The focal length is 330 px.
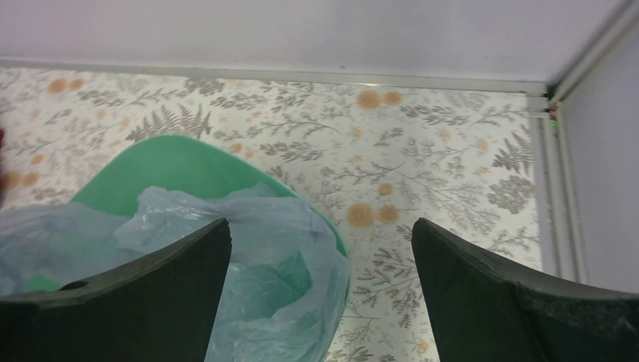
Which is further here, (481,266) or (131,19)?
(131,19)

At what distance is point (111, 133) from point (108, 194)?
16.39 inches

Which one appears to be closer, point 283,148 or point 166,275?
point 166,275

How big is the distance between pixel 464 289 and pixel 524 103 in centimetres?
53.2

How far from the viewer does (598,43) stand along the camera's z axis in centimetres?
44.1

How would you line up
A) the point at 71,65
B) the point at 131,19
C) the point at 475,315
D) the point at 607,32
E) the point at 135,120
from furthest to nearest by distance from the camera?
1. the point at 71,65
2. the point at 135,120
3. the point at 131,19
4. the point at 607,32
5. the point at 475,315

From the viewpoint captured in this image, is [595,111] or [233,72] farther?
[233,72]

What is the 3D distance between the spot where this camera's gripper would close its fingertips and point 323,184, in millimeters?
351

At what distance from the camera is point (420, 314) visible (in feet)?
1.371

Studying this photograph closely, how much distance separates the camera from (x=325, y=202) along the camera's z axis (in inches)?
19.22

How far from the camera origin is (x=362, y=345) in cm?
41.1

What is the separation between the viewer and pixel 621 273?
0.391m

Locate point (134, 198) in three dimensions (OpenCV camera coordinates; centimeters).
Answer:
(-14.4, 1.1, 24.7)

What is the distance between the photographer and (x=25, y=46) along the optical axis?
635 millimetres

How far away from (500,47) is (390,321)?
43.1 centimetres

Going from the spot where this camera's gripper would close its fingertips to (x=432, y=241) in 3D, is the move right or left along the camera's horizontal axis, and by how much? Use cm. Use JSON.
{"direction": "right", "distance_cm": 4.2}

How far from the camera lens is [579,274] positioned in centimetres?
44.0

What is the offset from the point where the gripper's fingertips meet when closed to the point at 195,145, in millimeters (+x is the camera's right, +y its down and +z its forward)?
(-95, -48, 95)

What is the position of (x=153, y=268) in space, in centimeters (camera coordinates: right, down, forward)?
(-4.5, 2.3, 8.7)

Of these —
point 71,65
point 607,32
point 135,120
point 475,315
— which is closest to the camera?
point 475,315

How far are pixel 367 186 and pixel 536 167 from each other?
10.14 inches

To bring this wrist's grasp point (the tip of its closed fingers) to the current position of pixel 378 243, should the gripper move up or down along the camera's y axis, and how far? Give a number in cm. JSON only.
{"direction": "down", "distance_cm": 6.4}

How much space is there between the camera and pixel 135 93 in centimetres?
60.9

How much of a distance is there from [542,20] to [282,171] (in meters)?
0.422

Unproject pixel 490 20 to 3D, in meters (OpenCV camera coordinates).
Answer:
(0.234, -0.228, 0.449)

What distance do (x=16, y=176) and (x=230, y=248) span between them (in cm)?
65.0

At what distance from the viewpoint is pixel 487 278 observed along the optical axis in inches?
3.17
